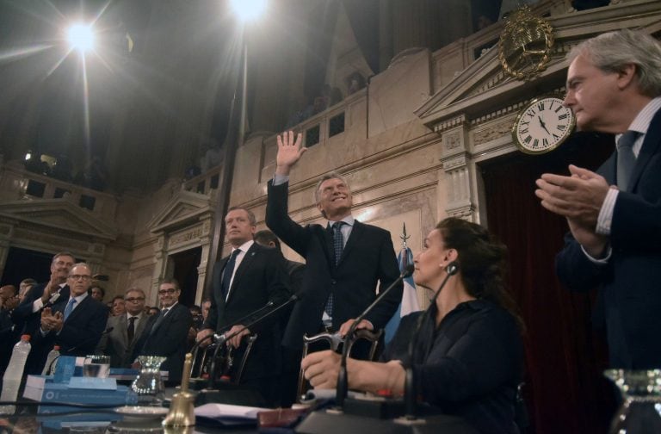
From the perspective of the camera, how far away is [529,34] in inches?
168

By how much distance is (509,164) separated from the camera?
4.58 metres

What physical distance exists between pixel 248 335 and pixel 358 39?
685 centimetres

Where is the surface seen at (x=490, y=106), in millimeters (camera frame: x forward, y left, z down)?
(4641, -1668, -1156)

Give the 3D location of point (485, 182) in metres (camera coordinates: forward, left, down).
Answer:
(4.72, -1.65, -0.37)

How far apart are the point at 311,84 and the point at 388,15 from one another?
8.67 ft

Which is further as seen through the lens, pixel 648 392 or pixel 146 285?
pixel 146 285

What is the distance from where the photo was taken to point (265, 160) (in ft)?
26.0

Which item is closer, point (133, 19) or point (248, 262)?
point (248, 262)

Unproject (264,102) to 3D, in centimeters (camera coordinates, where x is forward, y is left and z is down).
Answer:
(885, 131, -229)

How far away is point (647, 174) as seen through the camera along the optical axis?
0.99m

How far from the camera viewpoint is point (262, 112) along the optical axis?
8.71m

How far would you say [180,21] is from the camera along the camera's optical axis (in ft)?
44.8

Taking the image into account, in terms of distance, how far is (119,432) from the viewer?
866 millimetres

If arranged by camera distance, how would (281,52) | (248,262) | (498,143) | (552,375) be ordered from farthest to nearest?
(281,52) > (498,143) > (552,375) > (248,262)

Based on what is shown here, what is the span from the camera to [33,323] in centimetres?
343

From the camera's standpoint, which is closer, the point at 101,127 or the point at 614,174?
the point at 614,174

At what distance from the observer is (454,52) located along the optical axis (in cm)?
545

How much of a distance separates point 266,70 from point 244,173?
2.61m

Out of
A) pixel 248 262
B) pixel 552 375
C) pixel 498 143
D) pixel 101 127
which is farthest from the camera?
pixel 101 127

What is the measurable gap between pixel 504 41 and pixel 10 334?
5.10 meters

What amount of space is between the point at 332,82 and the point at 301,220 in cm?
413

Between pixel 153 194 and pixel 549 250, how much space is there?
33.2ft
